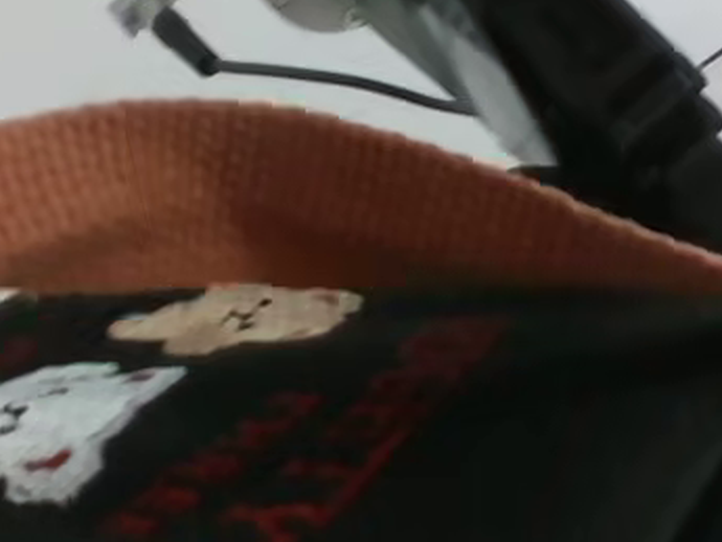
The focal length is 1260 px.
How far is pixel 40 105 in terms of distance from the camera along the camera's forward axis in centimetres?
72.9

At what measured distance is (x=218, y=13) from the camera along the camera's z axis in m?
0.749

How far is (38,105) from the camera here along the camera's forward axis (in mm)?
729

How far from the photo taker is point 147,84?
74.9cm

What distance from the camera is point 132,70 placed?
74.2cm

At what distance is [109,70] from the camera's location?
0.737 m
